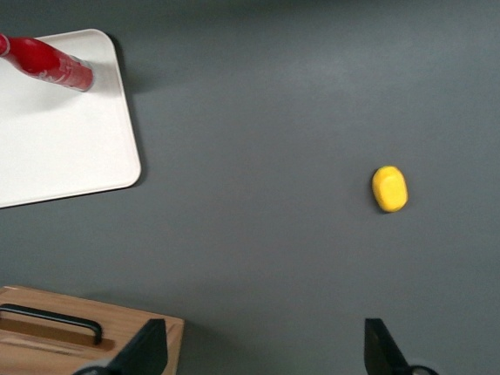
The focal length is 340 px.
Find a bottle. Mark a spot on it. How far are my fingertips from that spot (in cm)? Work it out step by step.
Where the fingertips would meet: at (261, 325), depth ~ 15.5 cm
Bottle: at (33, 57), depth ~ 44.9 cm
Forward = object depth - fingertip depth = 44.9 - 15.5 = 29.4 cm
Right of the fingertips ~ -32.7 cm
Down from the fingertips ~ -26.0 cm
Distance = sqrt(forward**2 + right**2 + down**2) = sqrt(29.4**2 + (-32.7)**2 + (-26.0)**2) = 51.1 cm
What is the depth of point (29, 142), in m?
0.591
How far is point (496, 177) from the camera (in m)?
0.619
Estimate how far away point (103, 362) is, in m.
0.474
